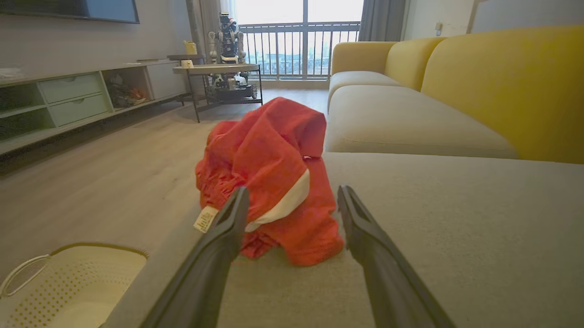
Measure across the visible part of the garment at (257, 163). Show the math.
Actual size: about 17.3 cm
Endpoints: (250, 112), (271, 248)
Size in the image = sqrt((271 - 250)^2 + (248 - 112)^2) = 138 px
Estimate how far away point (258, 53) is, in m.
3.356
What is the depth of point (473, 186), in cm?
35.6
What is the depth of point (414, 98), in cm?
111.2
